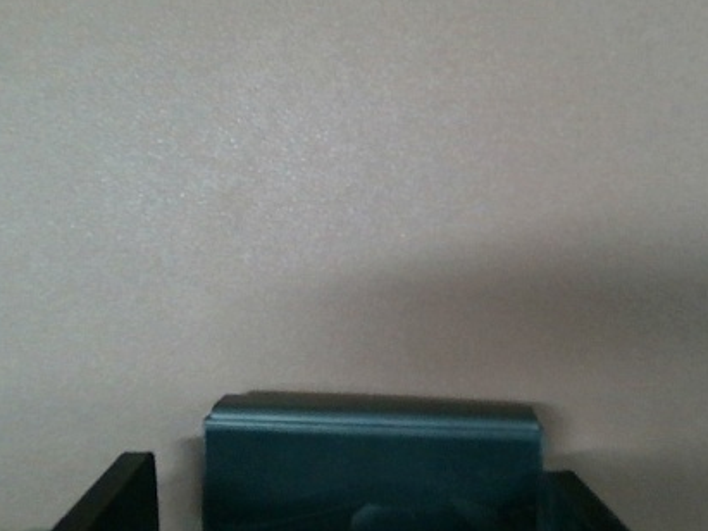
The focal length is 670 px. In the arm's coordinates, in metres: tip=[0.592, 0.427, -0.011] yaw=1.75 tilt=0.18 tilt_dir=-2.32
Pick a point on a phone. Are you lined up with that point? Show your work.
Phone: pixel (367, 519)
Spot straight below the gripper: (358, 473)
Error right in the picture ≈ 0.006 m
Error up in the picture ≈ -0.003 m
Picture right, in the arm's axes = (cos(yaw), sin(yaw)) = (cos(1.75), sin(1.75)) = (-0.178, 0.984)
Picture up, in the arm's axes = (-sin(yaw), cos(yaw)) = (-0.984, -0.178)
Move = error right × picture right + error up × picture up = 0.006 × (-0.178, 0.984) + (-0.003) × (-0.984, -0.178) = (0.002, 0.006) m
Goal = tip + move = (0.592, 0.427) + (0.002, 0.006) = (0.594, 0.433) m
Length of the move = √(0.002² + 0.006²) = 0.006 m
Lined up (within 0.02 m)? 0.006 < 0.02, so yes
